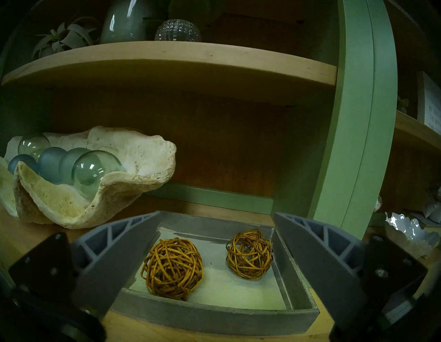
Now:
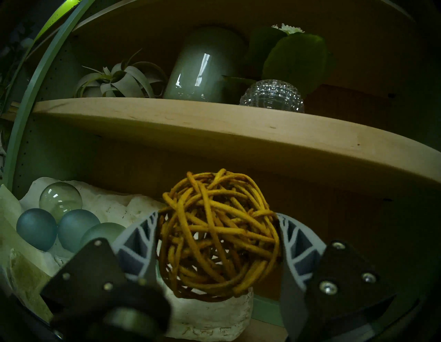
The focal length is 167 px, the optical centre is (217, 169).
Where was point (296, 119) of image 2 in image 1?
[177, 45]
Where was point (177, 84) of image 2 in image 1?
[110, 28]
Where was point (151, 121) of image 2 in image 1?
[93, 61]
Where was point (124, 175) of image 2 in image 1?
[79, 117]
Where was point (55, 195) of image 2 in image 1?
[29, 144]
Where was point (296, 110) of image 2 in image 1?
[192, 38]
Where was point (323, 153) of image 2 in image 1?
[193, 63]
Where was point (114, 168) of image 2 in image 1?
[69, 114]
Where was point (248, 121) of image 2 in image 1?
[150, 50]
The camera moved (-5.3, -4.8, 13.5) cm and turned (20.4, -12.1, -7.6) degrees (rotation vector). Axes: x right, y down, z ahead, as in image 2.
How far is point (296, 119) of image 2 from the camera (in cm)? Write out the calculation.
Match in image 1: (177, 45)
Lens distortion: too large to triangulate
Estimated depth ~ 13.6 cm
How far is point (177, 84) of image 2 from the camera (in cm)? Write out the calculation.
Match in image 1: (110, 28)
Lens distortion: too large to triangulate
Estimated depth ~ 30.5 cm
